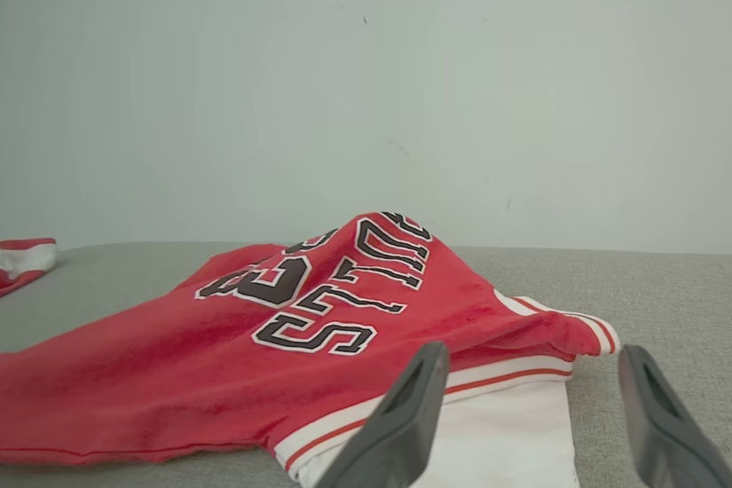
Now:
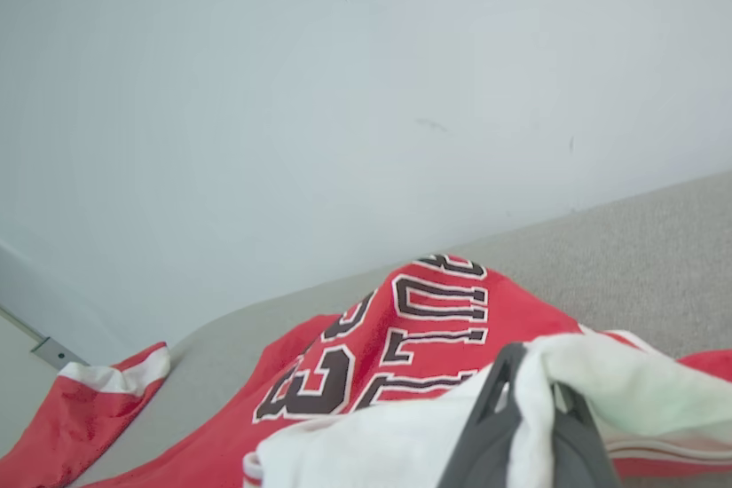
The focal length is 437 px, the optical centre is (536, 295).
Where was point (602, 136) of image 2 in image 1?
[532, 206]
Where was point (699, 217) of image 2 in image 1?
[597, 264]
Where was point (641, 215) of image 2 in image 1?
[557, 255]
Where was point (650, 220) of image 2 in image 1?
[563, 259]
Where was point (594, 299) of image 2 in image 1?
[516, 291]
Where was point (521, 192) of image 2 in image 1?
[452, 230]
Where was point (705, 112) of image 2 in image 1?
[611, 213]
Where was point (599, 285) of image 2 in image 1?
[521, 284]
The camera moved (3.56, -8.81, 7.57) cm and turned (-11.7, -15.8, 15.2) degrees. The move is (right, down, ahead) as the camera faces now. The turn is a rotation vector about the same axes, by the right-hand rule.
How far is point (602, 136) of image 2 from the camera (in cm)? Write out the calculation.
In image 1: (532, 206)
Lens distortion: small
With the camera's turn undone = (532, 206) rotated by (11.7, 15.8, -15.2) degrees = (619, 92)
Shift in y = 92 - 136 = -44 px
Pixels from centre = 92 - 295 = -203 px
Depth = (focal length * move down - pixels from centre * move ahead) / shift = (437 * (-8.81) - (-203) * 7.57) / (-44) = (-3849.97 - (-1536.71)) / (-44) = -2313.26 / (-44) = 52.6 cm
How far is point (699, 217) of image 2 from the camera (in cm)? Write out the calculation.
In image 1: (597, 264)
Lens distortion: small
With the camera's turn undone = (597, 264) rotated by (11.7, 15.8, -15.2) degrees = (708, 131)
Shift in y = 131 - 217 = -86 px
Pixels from centre = 131 - 295 = -164 px
Depth = (focal length * move down - pixels from centre * move ahead) / shift = (437 * (-8.81) - (-164) * 7.57) / (-86) = (-3849.97 - (-1241.48)) / (-86) = -2608.49 / (-86) = 30.3 cm
